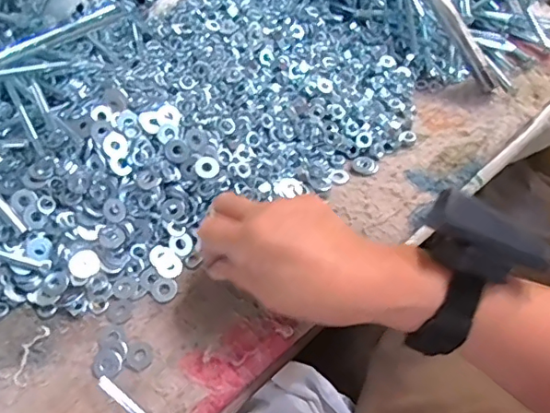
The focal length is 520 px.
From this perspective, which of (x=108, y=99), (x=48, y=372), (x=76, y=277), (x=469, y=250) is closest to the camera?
(x=469, y=250)

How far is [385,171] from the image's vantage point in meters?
0.46

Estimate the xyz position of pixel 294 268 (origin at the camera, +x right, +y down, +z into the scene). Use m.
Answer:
(0.012, 0.038, 0.317)

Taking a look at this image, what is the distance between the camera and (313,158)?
1.484 feet

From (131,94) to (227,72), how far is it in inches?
3.30

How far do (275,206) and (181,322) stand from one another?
11.1cm

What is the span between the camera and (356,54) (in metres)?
0.52

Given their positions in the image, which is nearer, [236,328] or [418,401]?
[236,328]

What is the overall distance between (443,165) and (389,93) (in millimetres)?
94

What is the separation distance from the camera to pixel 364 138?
1.525 feet

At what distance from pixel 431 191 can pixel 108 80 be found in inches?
11.36

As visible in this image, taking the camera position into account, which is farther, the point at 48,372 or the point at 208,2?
the point at 208,2

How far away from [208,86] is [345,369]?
314 mm

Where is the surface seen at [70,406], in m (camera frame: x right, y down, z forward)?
(-0.131, 0.128, 0.335)

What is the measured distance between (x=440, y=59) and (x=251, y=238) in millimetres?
336

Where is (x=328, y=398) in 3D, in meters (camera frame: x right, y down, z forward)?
(0.052, 0.186, 0.509)

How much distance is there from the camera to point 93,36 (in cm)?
49.2

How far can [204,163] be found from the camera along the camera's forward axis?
41.0cm

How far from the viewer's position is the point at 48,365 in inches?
13.63

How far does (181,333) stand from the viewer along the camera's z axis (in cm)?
36.4

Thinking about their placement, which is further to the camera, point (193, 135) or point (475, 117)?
point (475, 117)

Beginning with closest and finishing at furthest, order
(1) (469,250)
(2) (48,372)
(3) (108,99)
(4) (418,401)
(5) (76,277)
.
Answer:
(1) (469,250) < (2) (48,372) < (5) (76,277) < (3) (108,99) < (4) (418,401)

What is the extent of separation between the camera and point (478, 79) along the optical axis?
1.639 ft
